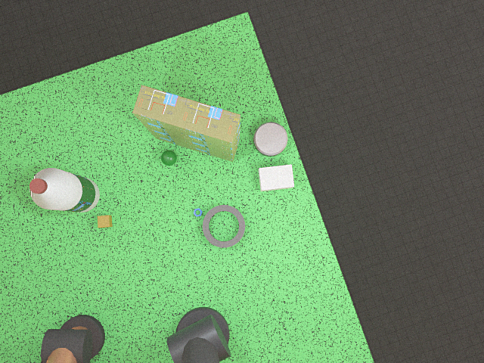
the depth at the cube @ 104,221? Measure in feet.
4.4
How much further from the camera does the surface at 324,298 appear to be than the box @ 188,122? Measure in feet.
1.0
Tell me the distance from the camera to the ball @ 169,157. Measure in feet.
4.4
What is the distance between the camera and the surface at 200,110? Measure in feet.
3.5
